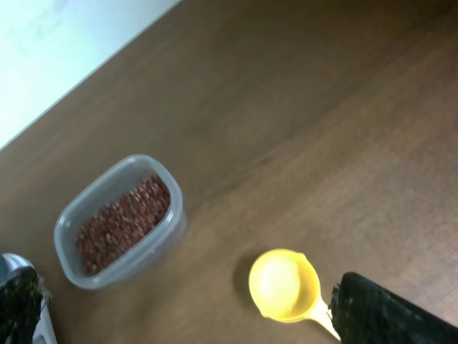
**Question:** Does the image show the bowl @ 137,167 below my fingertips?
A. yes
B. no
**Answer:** B

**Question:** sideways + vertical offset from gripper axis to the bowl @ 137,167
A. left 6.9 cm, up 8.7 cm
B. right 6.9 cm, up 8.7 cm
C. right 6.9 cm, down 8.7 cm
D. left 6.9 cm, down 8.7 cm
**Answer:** D

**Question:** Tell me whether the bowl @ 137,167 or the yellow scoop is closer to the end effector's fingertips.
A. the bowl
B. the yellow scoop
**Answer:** B

